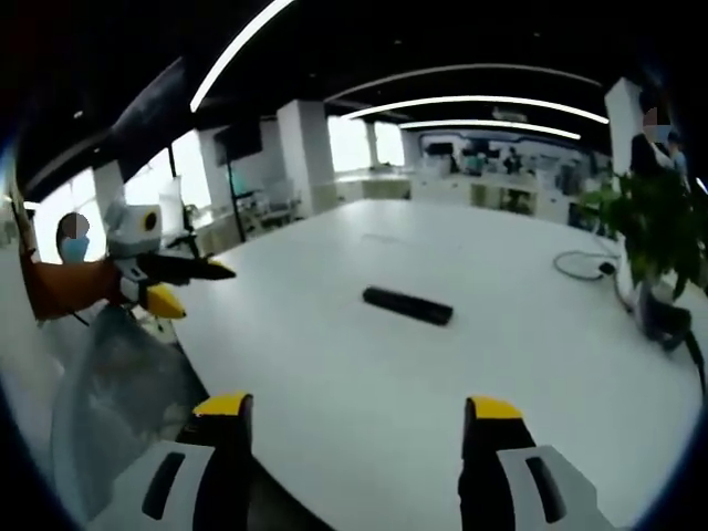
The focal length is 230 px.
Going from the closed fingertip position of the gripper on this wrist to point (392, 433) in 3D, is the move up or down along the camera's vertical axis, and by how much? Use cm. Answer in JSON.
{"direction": "down", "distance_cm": 8.9}

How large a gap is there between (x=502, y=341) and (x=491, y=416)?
0.240 meters

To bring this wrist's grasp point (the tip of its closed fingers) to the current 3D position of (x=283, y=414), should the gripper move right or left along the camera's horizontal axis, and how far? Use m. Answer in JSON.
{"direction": "left", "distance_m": 0.089}

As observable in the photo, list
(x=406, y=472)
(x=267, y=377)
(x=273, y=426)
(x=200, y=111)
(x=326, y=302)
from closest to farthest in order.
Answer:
1. (x=406, y=472)
2. (x=273, y=426)
3. (x=267, y=377)
4. (x=326, y=302)
5. (x=200, y=111)

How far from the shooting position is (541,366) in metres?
0.212

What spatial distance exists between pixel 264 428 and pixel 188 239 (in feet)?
2.967

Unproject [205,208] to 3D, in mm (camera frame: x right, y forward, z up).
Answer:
(-2033, 2588, 1001)

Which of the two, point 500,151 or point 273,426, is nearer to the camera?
point 273,426

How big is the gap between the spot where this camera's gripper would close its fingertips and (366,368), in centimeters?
14.8

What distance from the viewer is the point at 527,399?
0.181 m

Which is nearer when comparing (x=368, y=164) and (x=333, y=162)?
(x=333, y=162)

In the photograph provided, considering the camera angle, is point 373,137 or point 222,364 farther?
point 373,137

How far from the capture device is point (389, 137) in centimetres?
443.2

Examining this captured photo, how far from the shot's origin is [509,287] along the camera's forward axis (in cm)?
37.6

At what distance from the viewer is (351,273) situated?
494 millimetres

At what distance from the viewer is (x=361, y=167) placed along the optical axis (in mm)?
4241

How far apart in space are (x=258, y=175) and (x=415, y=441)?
149.29 inches

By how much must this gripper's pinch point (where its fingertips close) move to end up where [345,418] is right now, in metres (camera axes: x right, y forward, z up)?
(-0.021, 0.081, -0.083)

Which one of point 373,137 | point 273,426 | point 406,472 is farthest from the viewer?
point 373,137

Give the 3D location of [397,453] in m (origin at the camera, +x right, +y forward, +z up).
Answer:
(0.038, 0.169, -0.154)

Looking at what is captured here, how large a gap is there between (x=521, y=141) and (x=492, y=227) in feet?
13.701

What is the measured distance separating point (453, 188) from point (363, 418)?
2.522 m

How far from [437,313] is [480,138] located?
480.6 cm

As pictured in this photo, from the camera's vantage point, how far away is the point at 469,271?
0.445 metres

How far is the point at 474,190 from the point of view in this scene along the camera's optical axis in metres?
2.188

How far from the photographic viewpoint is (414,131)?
427.0 cm

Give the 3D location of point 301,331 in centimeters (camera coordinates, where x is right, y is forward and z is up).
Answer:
(-8.2, 34.4, -7.4)
